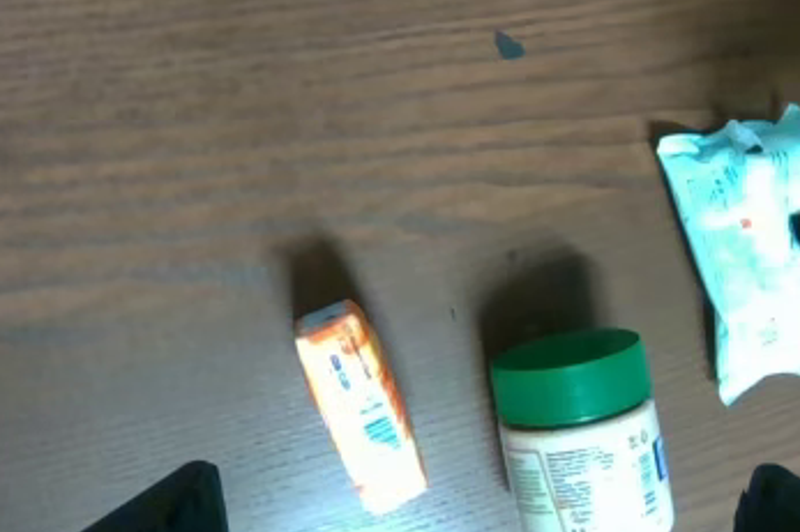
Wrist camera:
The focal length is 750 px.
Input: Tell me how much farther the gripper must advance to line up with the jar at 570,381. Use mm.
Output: That'd be 165 millimeters.
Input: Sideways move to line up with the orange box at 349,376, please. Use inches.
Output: 2 inches to the left, approximately.
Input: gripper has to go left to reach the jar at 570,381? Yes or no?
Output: No
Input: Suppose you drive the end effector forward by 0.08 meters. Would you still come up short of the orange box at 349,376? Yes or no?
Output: Yes
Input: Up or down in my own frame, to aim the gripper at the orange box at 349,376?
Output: The gripper should go down.
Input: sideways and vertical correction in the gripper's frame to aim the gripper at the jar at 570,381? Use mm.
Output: Go 37 millimeters to the right and 104 millimeters down.
